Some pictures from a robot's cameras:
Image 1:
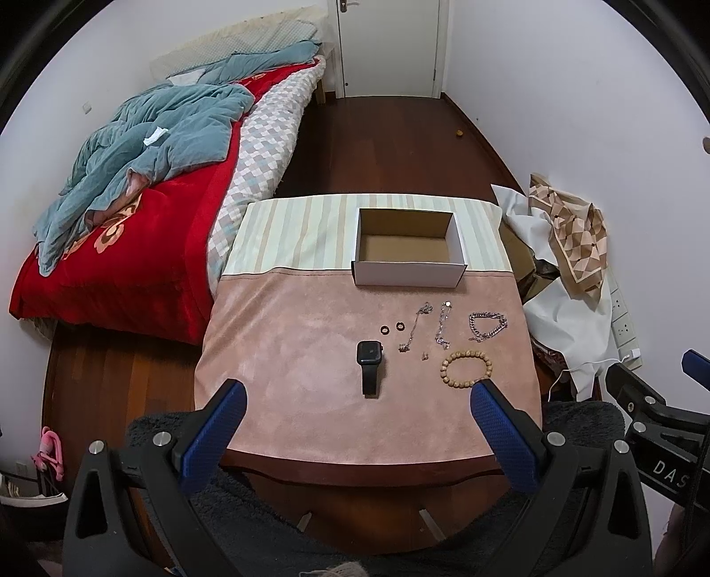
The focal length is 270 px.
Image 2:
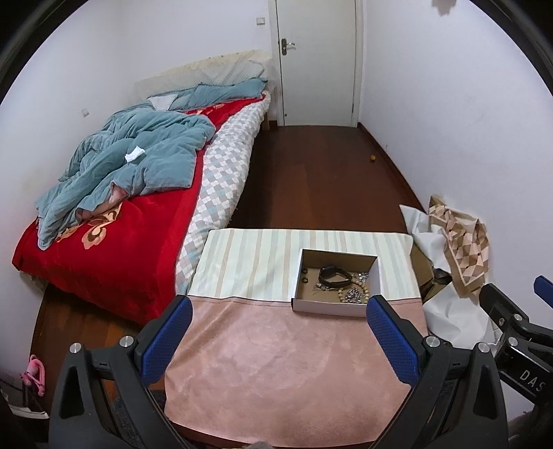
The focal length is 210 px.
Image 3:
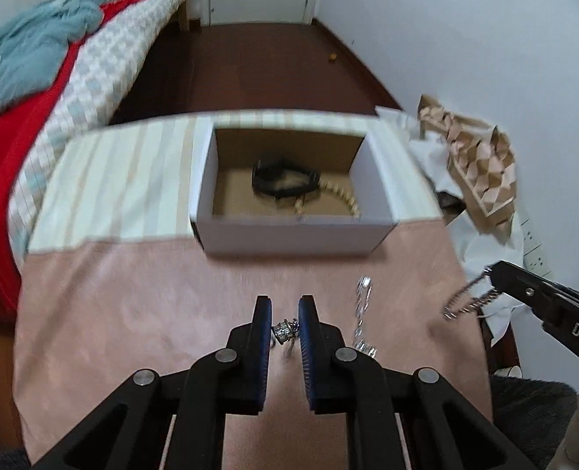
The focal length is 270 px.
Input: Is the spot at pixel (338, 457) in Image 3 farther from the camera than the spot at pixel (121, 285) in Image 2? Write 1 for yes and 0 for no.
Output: 0
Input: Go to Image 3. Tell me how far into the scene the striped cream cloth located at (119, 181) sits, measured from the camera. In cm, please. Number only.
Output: 29.3
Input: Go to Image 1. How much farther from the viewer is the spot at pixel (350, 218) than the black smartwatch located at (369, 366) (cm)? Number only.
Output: 18.7
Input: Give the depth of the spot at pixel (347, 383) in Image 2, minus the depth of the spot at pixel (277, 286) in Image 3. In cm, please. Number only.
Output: 6.3
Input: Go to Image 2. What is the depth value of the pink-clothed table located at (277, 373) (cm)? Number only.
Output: 35.1
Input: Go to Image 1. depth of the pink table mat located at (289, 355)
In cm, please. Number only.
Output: 41.5
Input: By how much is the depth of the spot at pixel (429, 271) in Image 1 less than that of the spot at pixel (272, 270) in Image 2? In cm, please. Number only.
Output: 8.0
